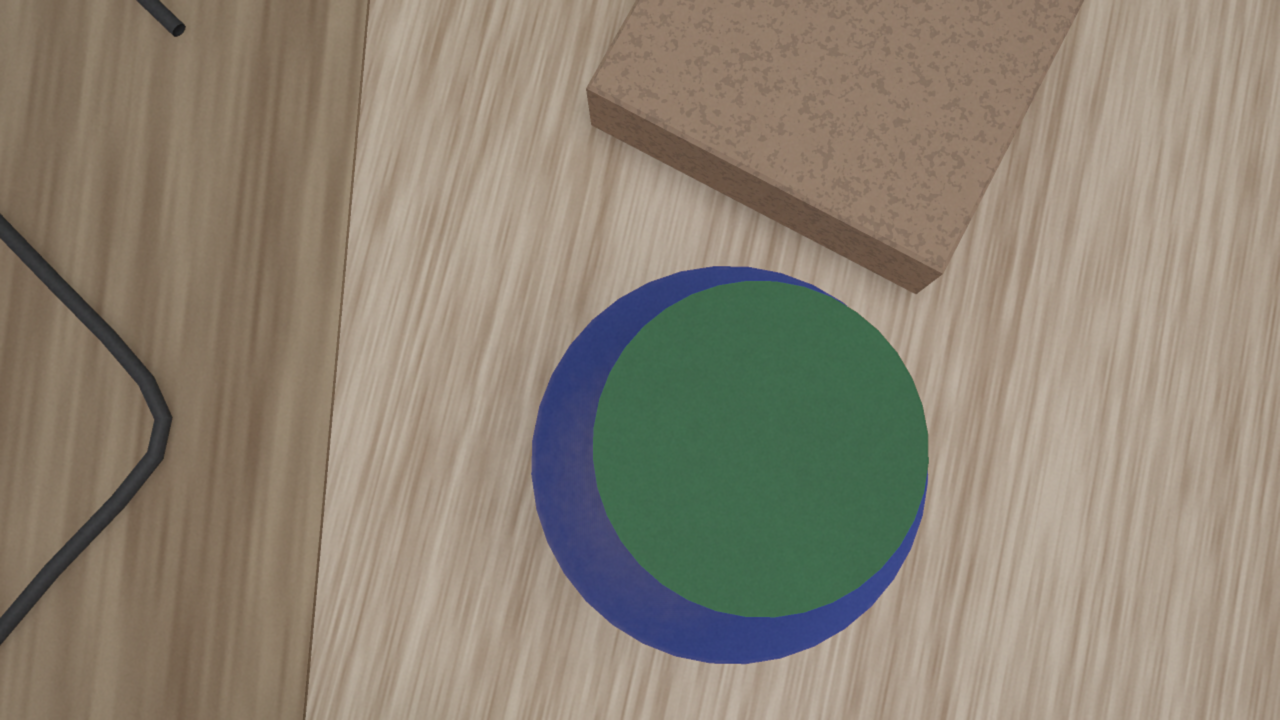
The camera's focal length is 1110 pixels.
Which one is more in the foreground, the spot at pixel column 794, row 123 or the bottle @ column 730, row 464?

The bottle @ column 730, row 464.

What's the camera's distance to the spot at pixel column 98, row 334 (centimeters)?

About 21.7 centimetres.

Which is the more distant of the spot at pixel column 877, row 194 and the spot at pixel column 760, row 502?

The spot at pixel column 877, row 194.

